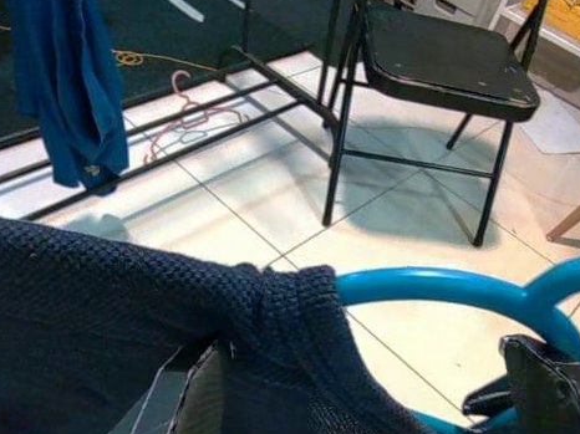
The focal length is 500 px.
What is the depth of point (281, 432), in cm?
12.3
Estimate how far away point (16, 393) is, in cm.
12.5
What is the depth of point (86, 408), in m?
0.12
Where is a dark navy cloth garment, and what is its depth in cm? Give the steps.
Location: (66, 69)
Opposite edges: (18, 93), (119, 82)
Size in the image = √((119 − 18)² + (93 − 82)²) = 102 px
True size ≈ 16.0 cm
Distance = focal length × true size / size in the image = 500 × 16.0 / 102 = 78.4 cm
